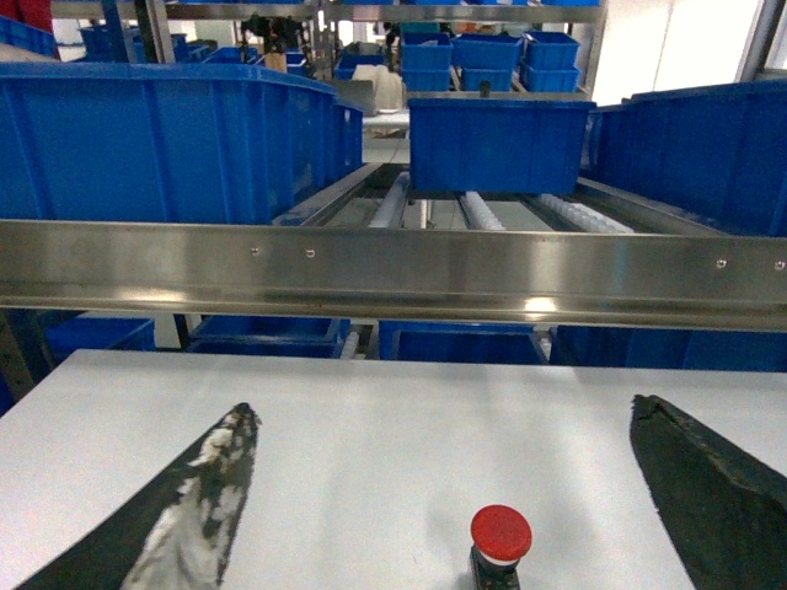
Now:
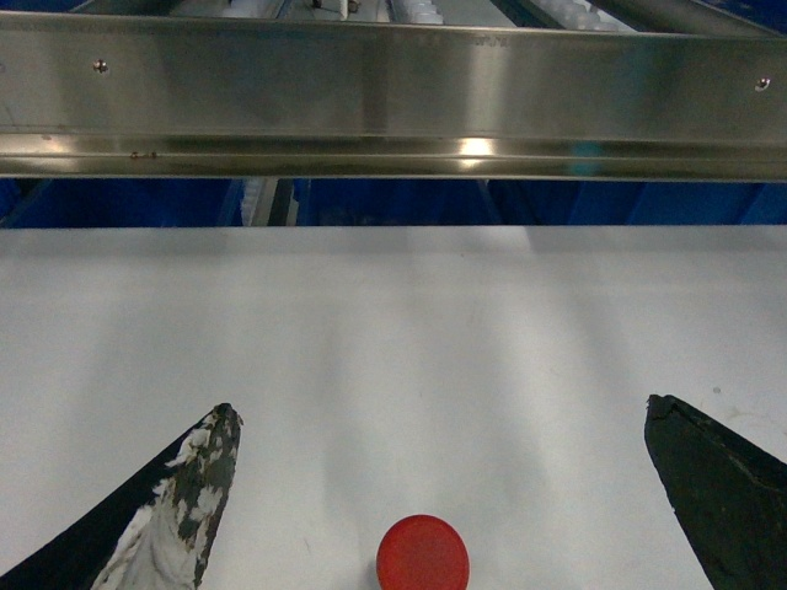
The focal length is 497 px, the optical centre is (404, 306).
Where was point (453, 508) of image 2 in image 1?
hidden
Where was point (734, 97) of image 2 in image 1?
[705, 271]
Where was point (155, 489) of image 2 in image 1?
on the gripper
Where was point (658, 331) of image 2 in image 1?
hidden
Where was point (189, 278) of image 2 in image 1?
[329, 389]
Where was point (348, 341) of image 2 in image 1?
[441, 434]
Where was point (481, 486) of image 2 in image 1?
[542, 533]
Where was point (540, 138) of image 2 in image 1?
[573, 297]
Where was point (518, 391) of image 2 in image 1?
[569, 474]
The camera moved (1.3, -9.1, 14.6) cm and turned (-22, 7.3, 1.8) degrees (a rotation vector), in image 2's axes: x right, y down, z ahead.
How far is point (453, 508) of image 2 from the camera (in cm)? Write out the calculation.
Same point in image 1: hidden, so can't triangulate
Estimated depth ~ 28.6 cm
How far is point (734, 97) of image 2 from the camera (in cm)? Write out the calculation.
Same point in image 1: (705, 271)
Lens distortion: small
Without the rotation = (705, 271) rotated by (22, -7.3, -1.8) degrees = (646, 64)
Disparity in x = 646 - 734 = -88 px
Pixels from centre = 646 - 404 = 242 px
Depth = (focal length * move right - pixels from centre * move ahead) / disparity = (497 * 1.3 - 242 * 14.6) / (-88) = (646.1 - 3533.2) / (-88) = -2887.1 / (-88) = 32.8 cm
